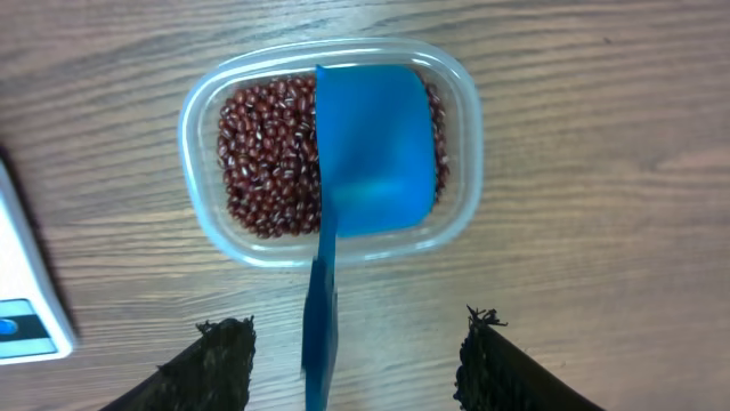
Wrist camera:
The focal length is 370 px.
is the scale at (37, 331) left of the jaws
Yes
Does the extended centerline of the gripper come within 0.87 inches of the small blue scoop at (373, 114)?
No
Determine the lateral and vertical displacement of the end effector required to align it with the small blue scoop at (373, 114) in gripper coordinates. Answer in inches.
0.2 inches to the right, then 1.5 inches up
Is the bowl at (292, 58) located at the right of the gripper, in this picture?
No
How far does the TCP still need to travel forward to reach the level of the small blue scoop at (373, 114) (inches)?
3.8 inches
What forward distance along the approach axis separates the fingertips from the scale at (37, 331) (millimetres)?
140 millimetres
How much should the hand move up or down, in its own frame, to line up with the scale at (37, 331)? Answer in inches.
5.3 inches down
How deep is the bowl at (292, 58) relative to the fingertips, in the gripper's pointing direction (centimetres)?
12.2 centimetres
